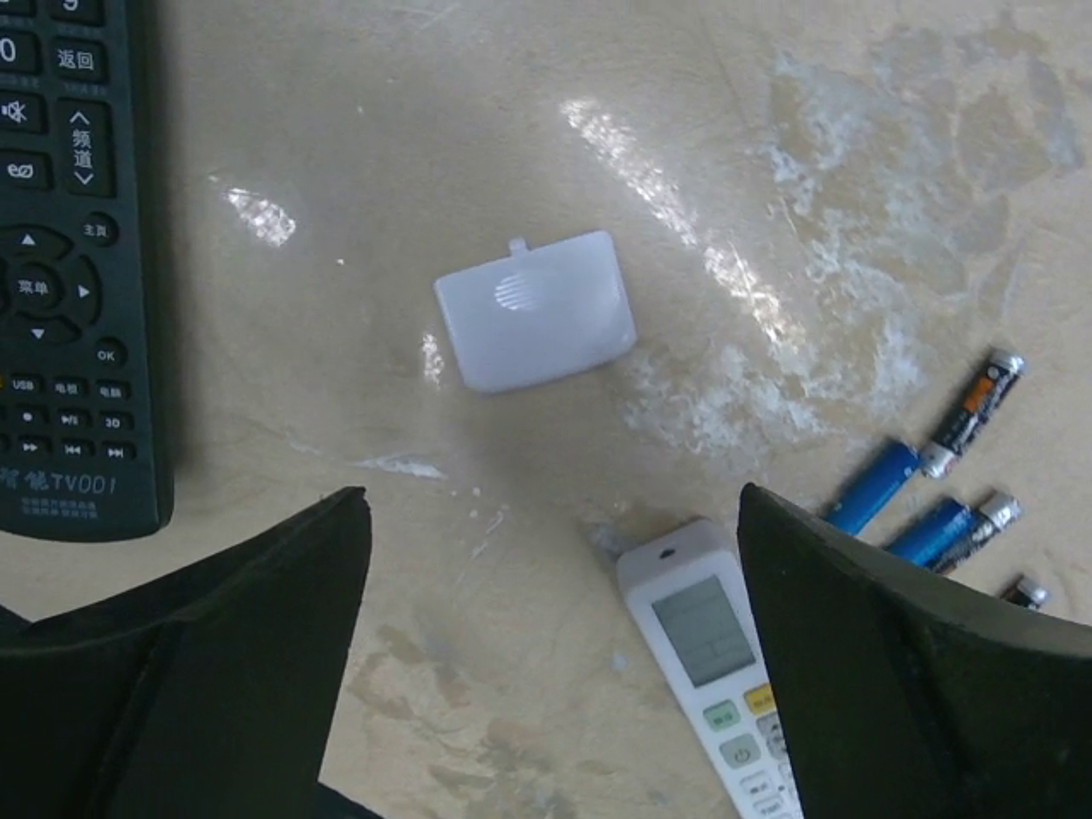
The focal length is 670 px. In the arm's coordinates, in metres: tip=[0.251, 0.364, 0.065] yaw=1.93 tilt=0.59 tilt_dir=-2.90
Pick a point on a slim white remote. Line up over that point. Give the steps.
Slim white remote: at (685, 589)
Spot straight below the gripper: (542, 431)
Offset right in the picture ≈ 0.041 m
Offset up in the picture ≈ -0.045 m
Picture right, in the arm's axes = (cos(yaw), sin(yaw)) = (cos(1.93), sin(1.93)) = (-0.352, 0.936)
Picture up, in the arm's axes = (-sin(yaw), cos(yaw)) = (-0.936, -0.352)
Move = offset right · picture right + offset up · picture up = 0.041 · (-0.352, 0.936) + (-0.045) · (-0.936, -0.352) = (0.028, 0.054) m
New position = tip + move = (0.251, 0.364) + (0.028, 0.054) = (0.279, 0.418) m
Distance to move = √(0.028² + 0.054²) = 0.061 m
Already lined up (within 0.02 m)? 0.061 ≥ 0.02, so no
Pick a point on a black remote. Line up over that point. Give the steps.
Black remote: at (86, 473)
Spot straight below the gripper: (542, 431)
Offset right in the picture ≈ -0.116 m
Offset up in the picture ≈ 0.000 m
Picture right, in the arm's axes = (cos(yaw), sin(yaw)) = (cos(1.93), sin(1.93)) = (-0.352, 0.936)
Picture up, in the arm's axes = (-sin(yaw), cos(yaw)) = (-0.936, -0.352)
Move = offset right · picture right + offset up · picture up = -0.116 · (-0.352, 0.936) + 0.000 · (-0.936, -0.352) = (0.041, -0.109) m
New position = tip + move = (0.251, 0.364) + (0.041, -0.109) = (0.292, 0.255) m
Distance to move = √(0.041² + (-0.109)²) = 0.116 m
Already lined up (within 0.02 m)? 0.116 ≥ 0.02, so no
